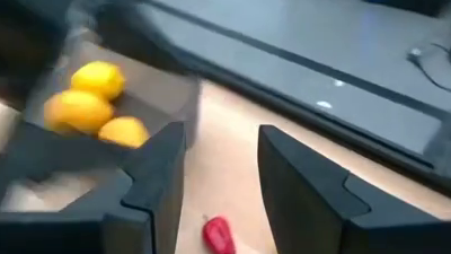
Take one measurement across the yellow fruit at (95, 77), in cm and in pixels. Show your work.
Actual size ~ 6.1 cm
Edge pixels: (76, 71), (123, 86)
Size in pixels = sqrt((123 - 76)**2 + (86 - 71)**2) = 49 px
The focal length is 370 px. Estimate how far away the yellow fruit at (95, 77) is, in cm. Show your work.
Depth = focal length * actual size / size in pixels = 370 * 6.1 / 49 = 46.1 cm
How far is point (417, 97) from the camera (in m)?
1.66
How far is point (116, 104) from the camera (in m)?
0.48
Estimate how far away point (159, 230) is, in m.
0.06
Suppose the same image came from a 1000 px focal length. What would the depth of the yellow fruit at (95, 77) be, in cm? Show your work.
Depth = focal length * actual size / size in pixels = 1000 * 6.1 / 49 = 124.5 cm
